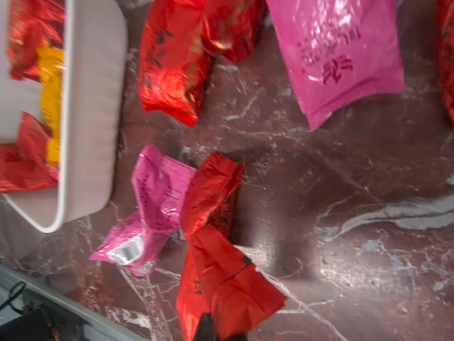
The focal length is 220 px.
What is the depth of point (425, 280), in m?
0.139
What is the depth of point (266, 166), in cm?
17.8
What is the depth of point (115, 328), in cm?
31.8
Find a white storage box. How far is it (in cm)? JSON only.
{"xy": [95, 34], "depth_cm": 19.3}
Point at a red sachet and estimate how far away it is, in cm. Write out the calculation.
Pixel: (175, 58)
Edges: (140, 60), (209, 64)
Apparent size = √((209 - 140)² + (64 - 60)²) = 69 px
Physical size ≈ 5.7 cm
Distance = focal length × physical size / apparent size = 220 × 5.7 / 69 = 18.2 cm
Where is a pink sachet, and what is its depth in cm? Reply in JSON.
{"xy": [336, 36], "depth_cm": 11.6}
